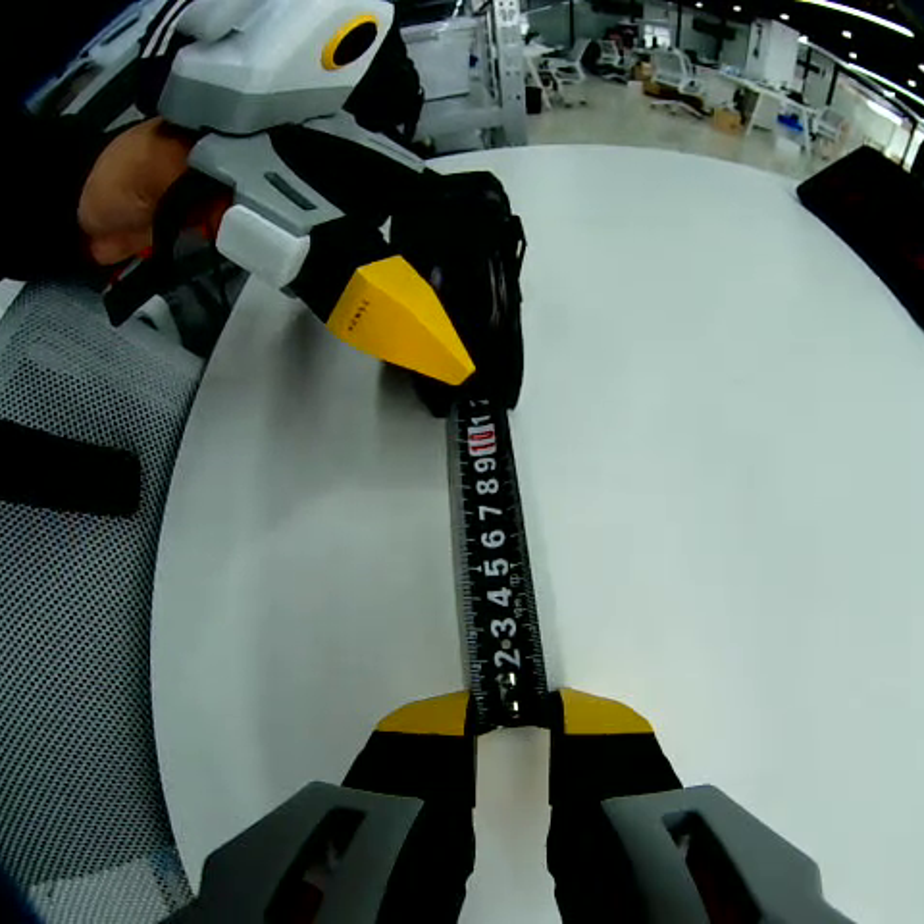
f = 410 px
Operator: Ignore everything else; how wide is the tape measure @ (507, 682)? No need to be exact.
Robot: I'd put it at 2 centimeters.
